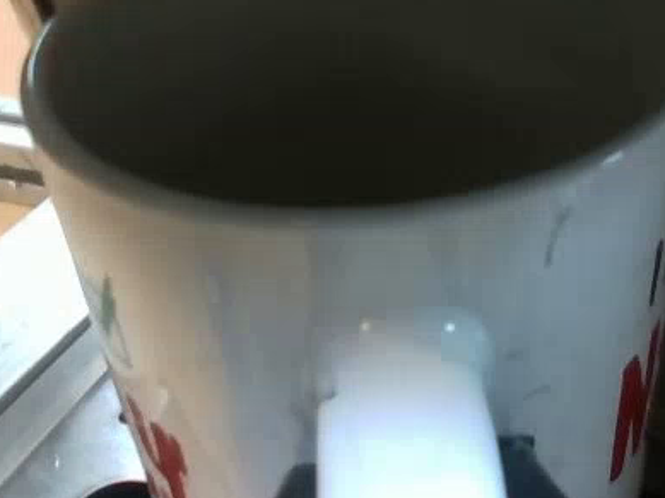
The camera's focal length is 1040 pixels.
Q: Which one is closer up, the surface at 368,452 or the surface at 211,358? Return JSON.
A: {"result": "surface at 368,452"}
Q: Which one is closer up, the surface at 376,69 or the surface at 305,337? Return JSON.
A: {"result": "surface at 305,337"}
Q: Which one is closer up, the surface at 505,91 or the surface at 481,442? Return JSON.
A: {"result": "surface at 481,442"}
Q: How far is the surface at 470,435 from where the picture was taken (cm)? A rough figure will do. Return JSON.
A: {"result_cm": 9}
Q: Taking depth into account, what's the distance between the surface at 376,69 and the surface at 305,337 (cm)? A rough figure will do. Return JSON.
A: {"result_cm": 7}
